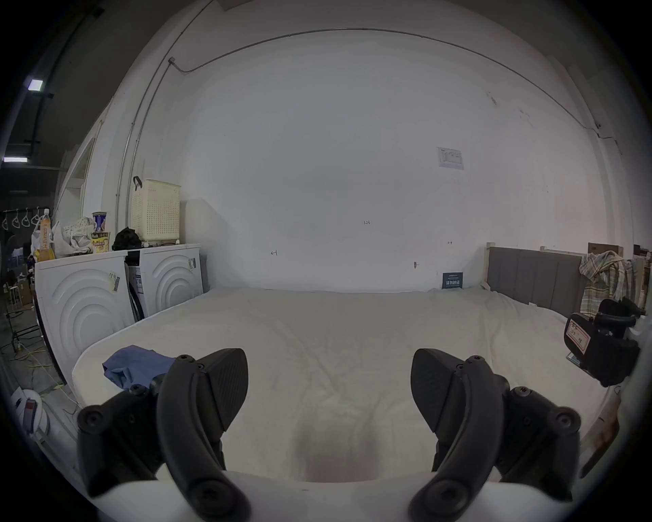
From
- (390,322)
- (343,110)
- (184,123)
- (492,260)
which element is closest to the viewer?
(390,322)

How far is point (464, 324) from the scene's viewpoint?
2.063ft

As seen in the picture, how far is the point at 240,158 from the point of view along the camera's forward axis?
130.5 cm

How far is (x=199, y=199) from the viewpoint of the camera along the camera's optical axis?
1.385 metres

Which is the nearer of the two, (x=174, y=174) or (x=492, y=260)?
(x=492, y=260)

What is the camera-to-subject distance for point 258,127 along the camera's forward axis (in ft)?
4.135

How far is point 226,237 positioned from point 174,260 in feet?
1.537

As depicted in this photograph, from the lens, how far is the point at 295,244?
52.04 inches

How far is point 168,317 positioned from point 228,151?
133.5 cm

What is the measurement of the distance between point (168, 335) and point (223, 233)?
100.9 centimetres

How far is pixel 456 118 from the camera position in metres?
1.061

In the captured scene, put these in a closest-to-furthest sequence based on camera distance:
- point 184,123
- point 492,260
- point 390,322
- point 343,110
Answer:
point 390,322
point 492,260
point 343,110
point 184,123

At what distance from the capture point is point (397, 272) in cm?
125.7

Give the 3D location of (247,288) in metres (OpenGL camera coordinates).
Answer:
(-0.551, -0.188, -1.273)

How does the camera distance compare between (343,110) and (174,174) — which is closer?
(343,110)

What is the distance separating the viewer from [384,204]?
1227 millimetres

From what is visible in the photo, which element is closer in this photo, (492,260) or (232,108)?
(492,260)

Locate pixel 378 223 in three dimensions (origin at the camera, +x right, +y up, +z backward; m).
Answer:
(0.348, 0.254, -1.244)

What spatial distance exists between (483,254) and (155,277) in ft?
7.278

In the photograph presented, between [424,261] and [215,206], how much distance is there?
165.4 cm

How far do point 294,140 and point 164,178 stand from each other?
1.436 m

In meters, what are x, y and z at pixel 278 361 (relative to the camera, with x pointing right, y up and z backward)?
(-0.134, -0.283, -0.492)

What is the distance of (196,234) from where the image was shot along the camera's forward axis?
4.653ft
